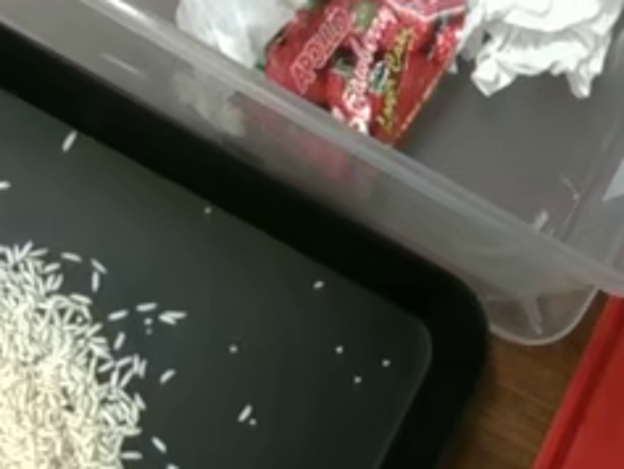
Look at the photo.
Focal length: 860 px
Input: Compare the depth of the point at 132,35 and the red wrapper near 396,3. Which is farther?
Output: the red wrapper near 396,3
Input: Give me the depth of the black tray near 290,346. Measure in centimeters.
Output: 30.8 centimeters
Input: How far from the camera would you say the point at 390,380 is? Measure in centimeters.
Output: 30.9 centimeters
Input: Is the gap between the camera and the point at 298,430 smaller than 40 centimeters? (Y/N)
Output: Y
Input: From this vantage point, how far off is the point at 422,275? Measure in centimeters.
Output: 29.0 centimeters
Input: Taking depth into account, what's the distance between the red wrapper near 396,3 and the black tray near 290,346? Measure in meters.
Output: 0.127 meters
